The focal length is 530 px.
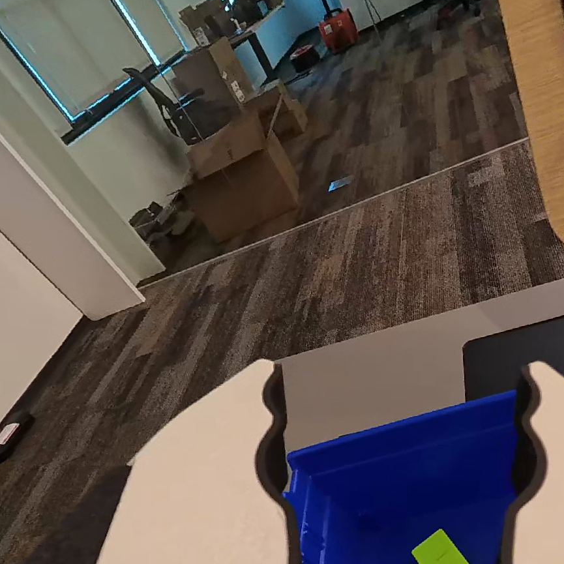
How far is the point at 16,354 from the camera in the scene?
311.1cm

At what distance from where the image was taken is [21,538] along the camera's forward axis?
203.8 centimetres

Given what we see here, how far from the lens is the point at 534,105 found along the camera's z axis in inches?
13.32

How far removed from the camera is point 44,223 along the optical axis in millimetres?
3278

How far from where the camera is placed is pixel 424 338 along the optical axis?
0.572 meters

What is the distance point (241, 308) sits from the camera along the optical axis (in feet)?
8.800

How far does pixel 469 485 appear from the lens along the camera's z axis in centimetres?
35.5
